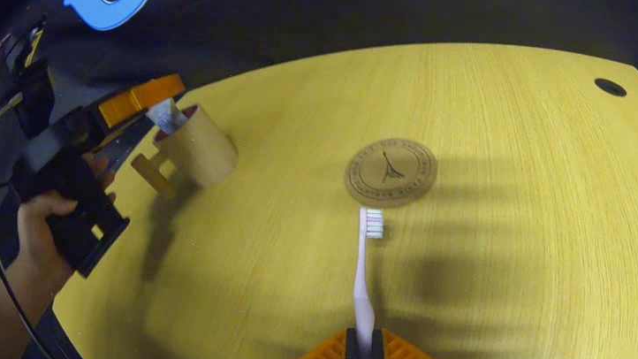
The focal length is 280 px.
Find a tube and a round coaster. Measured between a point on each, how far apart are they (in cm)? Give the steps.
Tube: at (168, 118), depth ≈ 28.6 cm
Round coaster: at (391, 171), depth ≈ 29.3 cm
Offset across the image ≈ 28.9 cm
Depth offset = 29.3 − 28.6 = 0.7 cm
Total distance = √(offset across the image² + depth offset²) = √(28.9² + 0.7²) = 28.9 cm
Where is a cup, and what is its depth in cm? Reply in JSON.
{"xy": [197, 148], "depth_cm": 30.9}
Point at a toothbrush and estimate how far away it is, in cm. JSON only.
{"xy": [364, 309], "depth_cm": 15.1}
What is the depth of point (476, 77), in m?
0.349
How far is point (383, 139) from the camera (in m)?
0.324
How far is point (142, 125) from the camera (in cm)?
65.1
